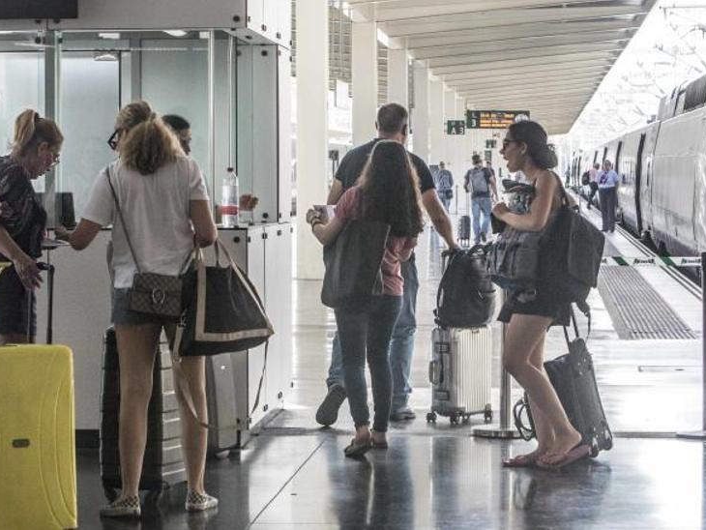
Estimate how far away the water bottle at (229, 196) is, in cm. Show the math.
Endpoints: (228, 166), (230, 226)
Physical size ≈ 33.0 cm
Size in pixels = √((230 − 228)² + (226 − 166)²) = 60 px
Focal length ≈ 1610 px
Depth = focal length × physical size ÷ size in pixels = 1610 × 33.0 ÷ 60 = 885.5 cm
